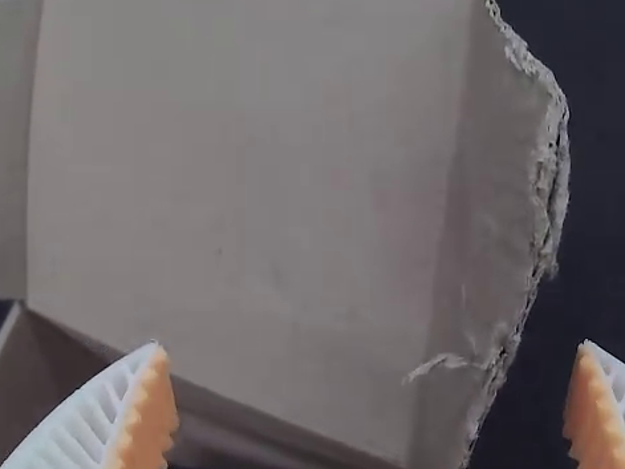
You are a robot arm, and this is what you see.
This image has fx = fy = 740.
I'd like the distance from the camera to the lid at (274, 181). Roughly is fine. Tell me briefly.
About 19 cm.
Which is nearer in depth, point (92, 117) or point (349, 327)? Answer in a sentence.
Point (349, 327) is in front.
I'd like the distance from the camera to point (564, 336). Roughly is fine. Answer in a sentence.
Point (564, 336) sits about 28 cm away.
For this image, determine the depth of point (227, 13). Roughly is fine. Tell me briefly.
Estimated at 19 cm.
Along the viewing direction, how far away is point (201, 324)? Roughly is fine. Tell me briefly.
22 cm from the camera.
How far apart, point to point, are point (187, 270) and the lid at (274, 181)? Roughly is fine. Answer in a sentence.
The distance is about 4 cm.
